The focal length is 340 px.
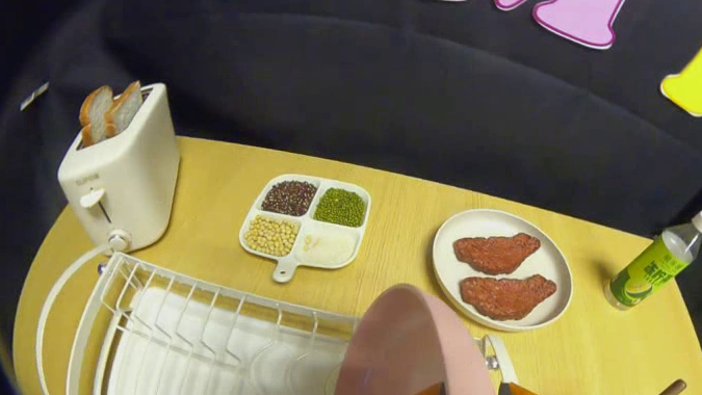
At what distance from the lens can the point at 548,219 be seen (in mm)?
491

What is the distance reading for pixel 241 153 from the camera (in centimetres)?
57.9

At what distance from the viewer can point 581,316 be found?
34.2cm

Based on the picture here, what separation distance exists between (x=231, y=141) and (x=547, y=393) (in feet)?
2.22

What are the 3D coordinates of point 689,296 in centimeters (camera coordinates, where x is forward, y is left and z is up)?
(53.6, -88.5, -28.3)

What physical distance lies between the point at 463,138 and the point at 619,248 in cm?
36.1

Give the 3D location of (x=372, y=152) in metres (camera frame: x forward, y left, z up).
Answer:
(0.617, -0.036, 0.093)

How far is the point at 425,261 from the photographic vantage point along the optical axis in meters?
0.41

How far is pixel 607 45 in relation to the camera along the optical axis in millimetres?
386

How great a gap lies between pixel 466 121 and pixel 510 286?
330 millimetres

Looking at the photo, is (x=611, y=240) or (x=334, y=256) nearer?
(x=334, y=256)

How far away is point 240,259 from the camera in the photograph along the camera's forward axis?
40.6cm

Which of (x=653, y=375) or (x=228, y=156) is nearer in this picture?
(x=653, y=375)

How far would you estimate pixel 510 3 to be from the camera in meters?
0.39

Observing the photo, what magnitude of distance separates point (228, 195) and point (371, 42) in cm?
32.8

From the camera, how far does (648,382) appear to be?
0.809 ft

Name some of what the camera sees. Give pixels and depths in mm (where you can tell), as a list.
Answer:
- pink plate (399,361)
- wooden table (617,351): 293 mm
